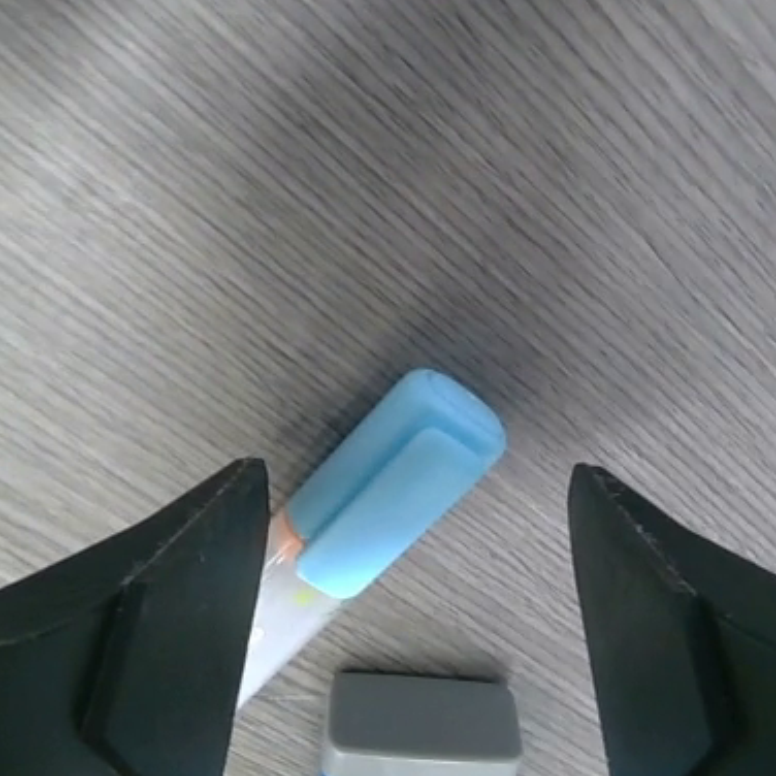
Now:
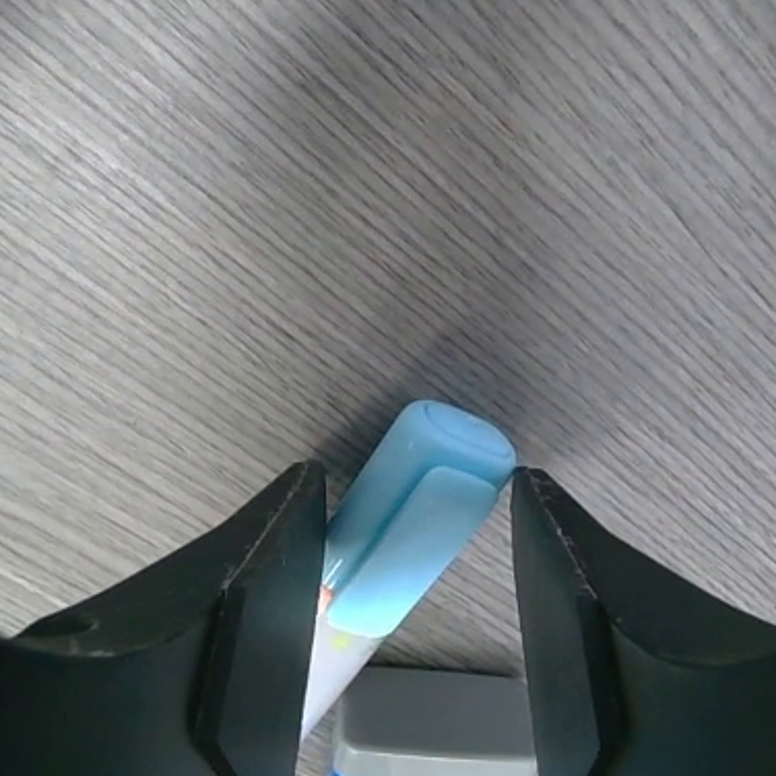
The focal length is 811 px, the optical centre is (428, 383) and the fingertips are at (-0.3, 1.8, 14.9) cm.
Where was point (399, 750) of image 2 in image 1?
[388, 753]
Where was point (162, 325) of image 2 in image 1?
[167, 346]
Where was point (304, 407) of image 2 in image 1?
[301, 425]
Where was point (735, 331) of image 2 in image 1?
[708, 354]
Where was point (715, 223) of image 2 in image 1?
[686, 254]
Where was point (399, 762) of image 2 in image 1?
[388, 765]
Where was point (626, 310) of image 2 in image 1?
[605, 335]
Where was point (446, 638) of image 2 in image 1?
[435, 646]
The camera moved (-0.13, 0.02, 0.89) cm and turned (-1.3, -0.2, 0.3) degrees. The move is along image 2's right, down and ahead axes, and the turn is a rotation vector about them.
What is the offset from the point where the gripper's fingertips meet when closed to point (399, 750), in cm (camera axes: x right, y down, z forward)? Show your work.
Match in image 1: (388, 753)
Lens distortion: small
With the camera's turn undone = (388, 753) rotated by (1.3, 0.2, -0.3) degrees = (393, 731)
Parallax in y = 731 - 750 = -19 px
Pixels from centre = 731 - 383 = 348 px
Depth = (focal length * move down - pixels from centre * move ahead) / parallax = (811 * 0.02 - 348 * 0.89) / (-19) = (16.22 - 309.72) / (-19) = -293.5 / (-19) = 15.4 cm
Right of the camera = (x - centre x) * depth / focal length = (399 - 428) * 15.4 / 811 = -0.6 cm
Down from the camera = (y - centre y) * depth / focal length = (750 - 383) * 15.4 / 811 = 7.0 cm
From the fingertips = (right, down, depth) - fingertips = (-0.6, 7.0, 15.4) - (-0.3, 1.8, 14.9) = (-0.3, 5.2, 0.5) cm
Is that point where the fingertips would close? no
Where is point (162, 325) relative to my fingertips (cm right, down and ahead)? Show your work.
Match in image 1: (167, 346)
Lens distortion: small
With the camera's turn undone = (167, 346) rotated by (1.3, 0.2, -0.3) degrees = (170, 329)
Parallax in x = 170 - 162 = 8 px, too small to triangulate
Depth: about 13.7 cm
Right of the camera = (x - centre x) * depth / focal length = (162 - 428) * 13.7 / 811 = -4.5 cm
Down from the camera = (y - centre y) * depth / focal length = (325 - 383) * 13.7 / 811 = -1.0 cm
From the fingertips = (right, down, depth) - fingertips = (-4.5, -1.0, 13.7) - (-0.3, 1.8, 14.9) = (-4.2, -2.8, -1.2) cm
Is that point where the fingertips would close? no
